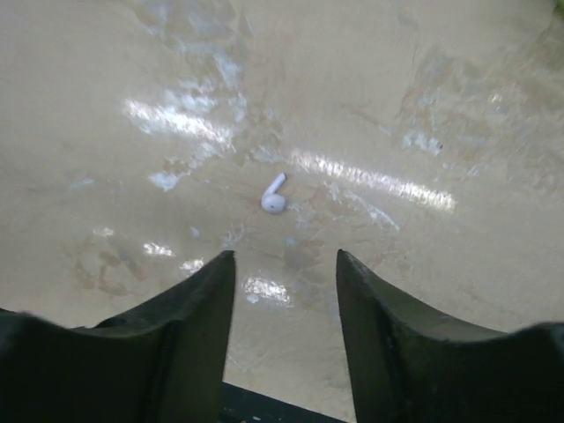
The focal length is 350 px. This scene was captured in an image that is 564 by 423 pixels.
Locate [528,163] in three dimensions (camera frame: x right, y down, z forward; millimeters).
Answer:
(182, -41, 260)

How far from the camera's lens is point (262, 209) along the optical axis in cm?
27.2

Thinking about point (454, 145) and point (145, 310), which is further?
point (454, 145)

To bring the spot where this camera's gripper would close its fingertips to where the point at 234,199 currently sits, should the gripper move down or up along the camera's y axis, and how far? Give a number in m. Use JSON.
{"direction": "up", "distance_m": 0.031}

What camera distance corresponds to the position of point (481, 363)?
0.137ft

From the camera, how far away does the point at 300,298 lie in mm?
271

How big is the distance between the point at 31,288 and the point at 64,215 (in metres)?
0.07

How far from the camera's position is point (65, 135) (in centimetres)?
28.0

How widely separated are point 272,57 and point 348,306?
22.4 cm

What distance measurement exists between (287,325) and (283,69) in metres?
0.20

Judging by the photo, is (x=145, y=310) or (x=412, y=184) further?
(x=412, y=184)

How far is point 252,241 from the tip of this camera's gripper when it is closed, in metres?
0.13

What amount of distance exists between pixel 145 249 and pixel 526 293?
29.8cm

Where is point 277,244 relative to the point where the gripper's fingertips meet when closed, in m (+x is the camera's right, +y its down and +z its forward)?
(-0.008, 0.004, 0.122)

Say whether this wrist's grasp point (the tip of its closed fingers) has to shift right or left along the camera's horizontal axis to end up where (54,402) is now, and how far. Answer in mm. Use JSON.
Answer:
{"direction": "left", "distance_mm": 25}

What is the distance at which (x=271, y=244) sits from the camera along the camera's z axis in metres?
0.27

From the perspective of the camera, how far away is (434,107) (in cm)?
26.4

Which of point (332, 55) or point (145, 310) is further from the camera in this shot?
point (332, 55)

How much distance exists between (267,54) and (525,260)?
0.25m

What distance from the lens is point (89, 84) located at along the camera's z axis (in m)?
0.28

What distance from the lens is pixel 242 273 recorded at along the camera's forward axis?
27.3 cm

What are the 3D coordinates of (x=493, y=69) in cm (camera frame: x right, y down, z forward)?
(15.6, -11.3, 26.1)

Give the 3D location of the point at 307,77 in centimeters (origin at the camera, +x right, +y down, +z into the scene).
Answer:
(1.5, -10.9, 26.9)

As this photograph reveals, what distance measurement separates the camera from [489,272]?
0.861ft

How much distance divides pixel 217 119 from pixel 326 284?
0.509 ft
